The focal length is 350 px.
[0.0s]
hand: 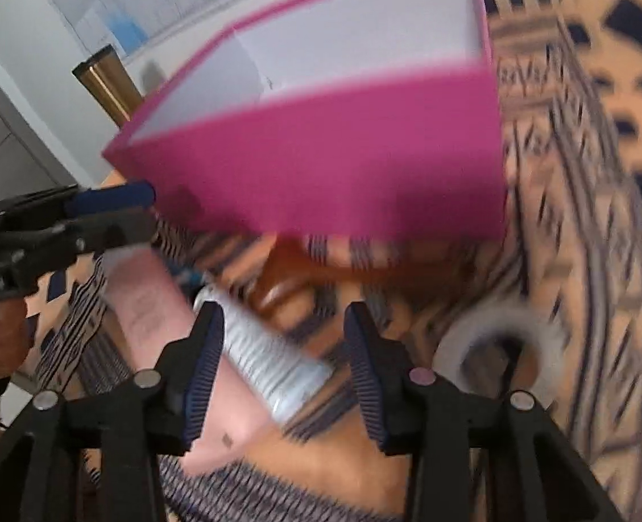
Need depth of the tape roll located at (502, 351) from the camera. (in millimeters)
Roughly 141 millimetres from the viewpoint.
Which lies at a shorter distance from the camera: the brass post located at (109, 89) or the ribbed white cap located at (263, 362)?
Should be the ribbed white cap.
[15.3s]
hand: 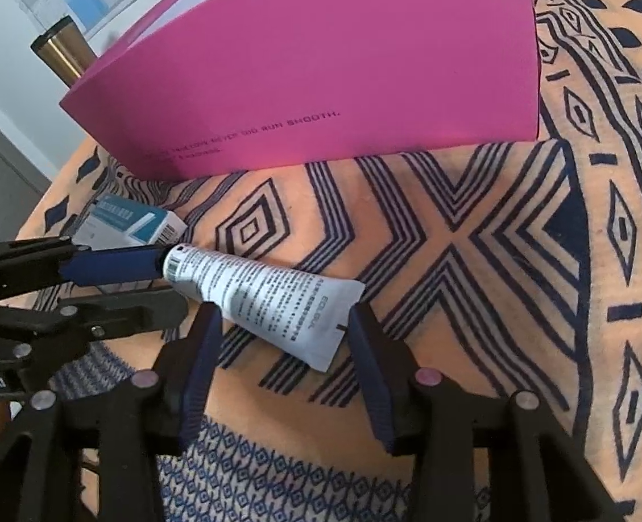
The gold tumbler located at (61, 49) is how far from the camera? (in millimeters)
The depth is 344 millimetres.
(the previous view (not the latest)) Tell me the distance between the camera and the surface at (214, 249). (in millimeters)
Approximately 272 millimetres.
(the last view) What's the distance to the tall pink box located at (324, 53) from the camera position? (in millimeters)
The tall pink box located at (324, 53) sits about 124 millimetres away.
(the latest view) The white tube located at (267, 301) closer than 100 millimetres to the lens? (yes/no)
no
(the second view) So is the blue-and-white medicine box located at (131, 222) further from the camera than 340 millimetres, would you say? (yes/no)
no
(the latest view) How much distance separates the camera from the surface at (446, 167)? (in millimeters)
Close to 148 millimetres.
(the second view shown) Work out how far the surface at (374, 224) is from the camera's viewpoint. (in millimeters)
Close to 151 millimetres.
